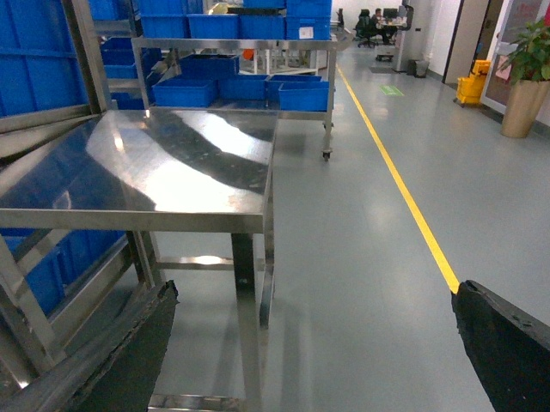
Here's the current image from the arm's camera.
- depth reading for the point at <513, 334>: 78 mm
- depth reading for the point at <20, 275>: 679 mm
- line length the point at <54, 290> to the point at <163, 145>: 566 mm
